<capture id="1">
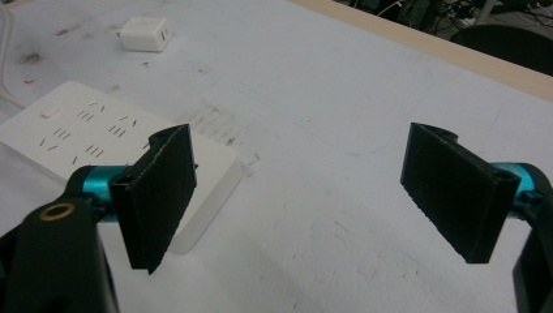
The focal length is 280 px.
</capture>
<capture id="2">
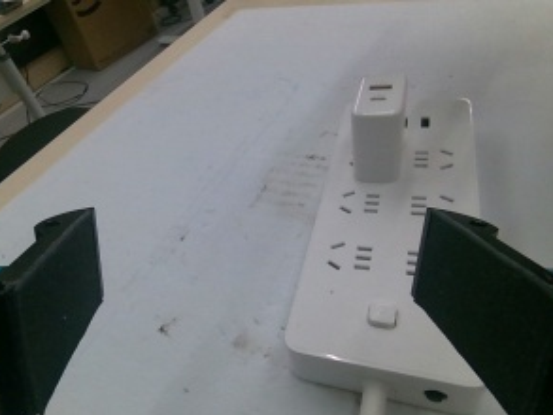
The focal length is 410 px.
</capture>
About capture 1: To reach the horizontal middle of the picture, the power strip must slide right.
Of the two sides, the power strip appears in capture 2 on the right.
